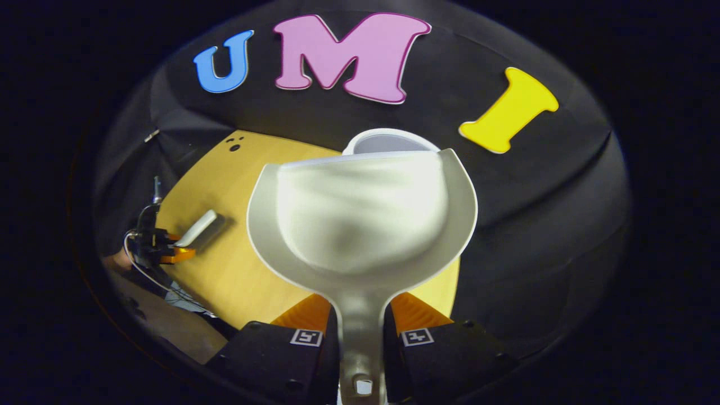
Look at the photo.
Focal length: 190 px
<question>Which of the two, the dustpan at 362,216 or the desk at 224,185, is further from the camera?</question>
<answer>Farther: the desk</answer>
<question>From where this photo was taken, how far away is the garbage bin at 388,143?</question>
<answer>The depth is 0.42m.</answer>
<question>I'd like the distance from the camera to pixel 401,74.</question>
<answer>Roughly 0.26m from the viewpoint.</answer>
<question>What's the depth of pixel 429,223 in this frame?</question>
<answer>About 0.16m from the camera.</answer>
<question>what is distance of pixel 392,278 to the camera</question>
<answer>About 0.14m from the camera.</answer>
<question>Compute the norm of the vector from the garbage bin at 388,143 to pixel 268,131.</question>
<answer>~0.49m</answer>
